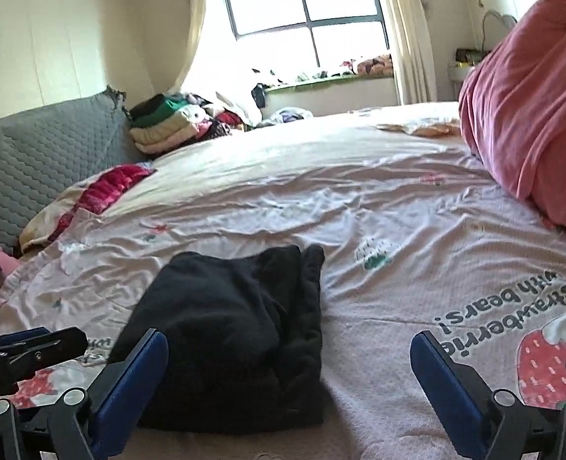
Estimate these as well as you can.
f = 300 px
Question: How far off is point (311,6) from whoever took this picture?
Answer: 2.79 m

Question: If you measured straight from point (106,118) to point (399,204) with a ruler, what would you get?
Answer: 1.86 m

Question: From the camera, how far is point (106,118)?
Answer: 1.60 m

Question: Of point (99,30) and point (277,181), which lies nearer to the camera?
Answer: point (277,181)

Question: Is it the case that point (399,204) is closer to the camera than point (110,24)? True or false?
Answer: true

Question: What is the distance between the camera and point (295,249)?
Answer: 0.33 m

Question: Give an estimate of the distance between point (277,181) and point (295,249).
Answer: 0.38 m

